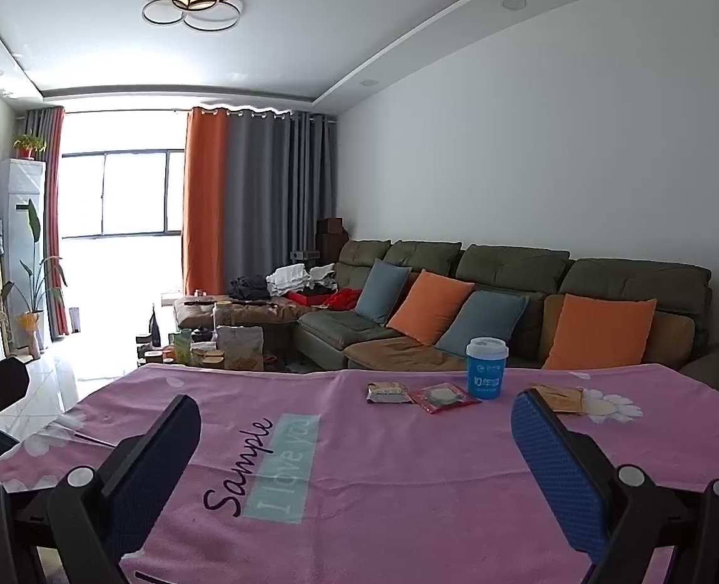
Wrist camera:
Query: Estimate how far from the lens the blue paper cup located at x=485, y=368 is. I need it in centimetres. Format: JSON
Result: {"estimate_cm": 48.3}
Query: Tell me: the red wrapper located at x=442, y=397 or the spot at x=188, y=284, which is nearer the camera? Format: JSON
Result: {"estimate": "red wrapper located at x=442, y=397"}
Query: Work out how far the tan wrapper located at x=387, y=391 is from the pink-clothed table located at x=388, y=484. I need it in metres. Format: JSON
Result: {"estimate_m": 0.191}
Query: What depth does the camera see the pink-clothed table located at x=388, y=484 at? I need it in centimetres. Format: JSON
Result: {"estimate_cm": 30.6}
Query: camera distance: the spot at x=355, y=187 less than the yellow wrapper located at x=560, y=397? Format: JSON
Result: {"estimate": false}
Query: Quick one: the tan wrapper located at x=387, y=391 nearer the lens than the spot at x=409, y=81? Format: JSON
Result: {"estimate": true}
